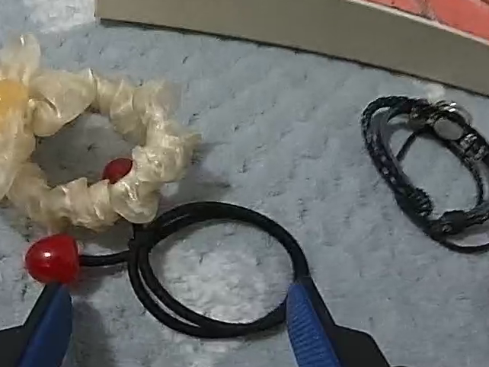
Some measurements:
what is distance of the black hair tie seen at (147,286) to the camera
12.8cm
